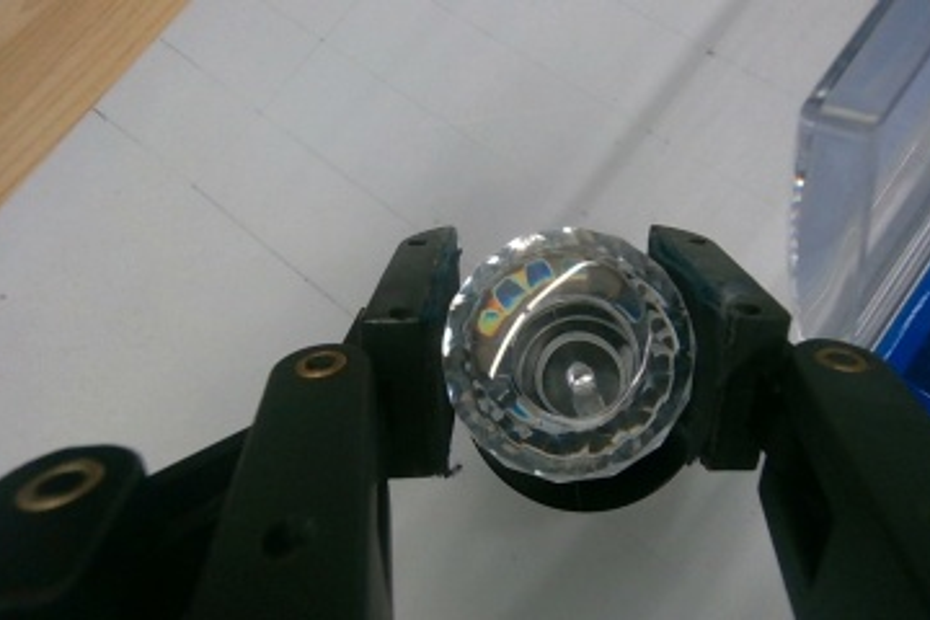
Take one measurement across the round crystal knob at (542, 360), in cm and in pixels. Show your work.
Actual size: about 3.9 cm
Edges: (448, 379), (691, 331)
Apparent size = sqrt((691 - 448)^2 + (379 - 331)^2) = 248 px
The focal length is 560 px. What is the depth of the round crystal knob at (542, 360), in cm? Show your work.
Depth = focal length * actual size / apparent size = 560 * 3.9 / 248 = 8.8 cm
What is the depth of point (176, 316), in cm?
16.1
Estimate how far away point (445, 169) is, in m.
0.16
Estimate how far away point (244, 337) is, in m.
0.16
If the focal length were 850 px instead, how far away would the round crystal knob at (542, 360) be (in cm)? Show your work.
Depth = focal length * actual size / apparent size = 850 * 3.9 / 248 = 13.4 cm
